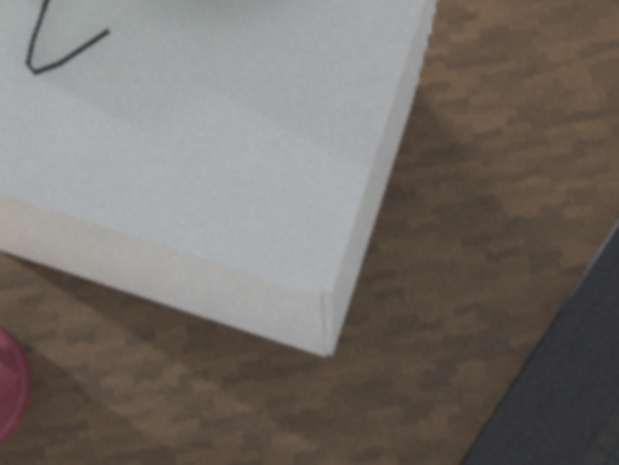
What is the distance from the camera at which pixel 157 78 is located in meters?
0.804

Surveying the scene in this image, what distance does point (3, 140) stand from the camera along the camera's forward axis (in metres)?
0.801

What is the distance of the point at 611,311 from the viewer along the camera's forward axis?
55.83 inches

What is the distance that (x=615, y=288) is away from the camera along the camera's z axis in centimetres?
142.1

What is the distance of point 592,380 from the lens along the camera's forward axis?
4.627ft

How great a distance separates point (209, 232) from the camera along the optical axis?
79.3cm
